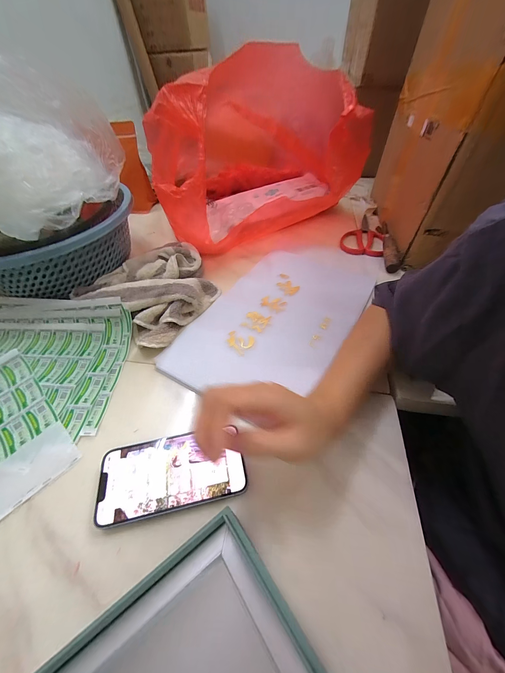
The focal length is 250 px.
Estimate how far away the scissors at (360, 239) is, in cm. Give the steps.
Edges: (339, 242), (384, 242)
Physical size across the view ≈ 10.2 cm
Size in the image = 384 - 339 = 45 px
Depth = focal length × physical size / size in the image = 250 × 10.2 / 45 = 56.7 cm
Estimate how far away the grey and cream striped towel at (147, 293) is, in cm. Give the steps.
Edges: (83, 300), (182, 243)
Physical size across the view ≈ 19.4 cm
Size in the image = √((182 - 83)² + (300 - 243)²) = 114 px
Depth = focal length × physical size / size in the image = 250 × 19.4 / 114 = 42.5 cm
